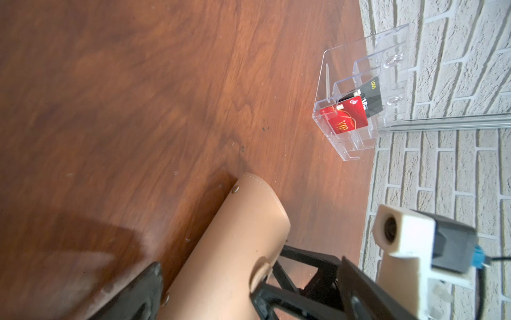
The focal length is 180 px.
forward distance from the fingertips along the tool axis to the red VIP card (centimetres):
21.8
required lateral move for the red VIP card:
right
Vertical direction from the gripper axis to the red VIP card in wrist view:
up
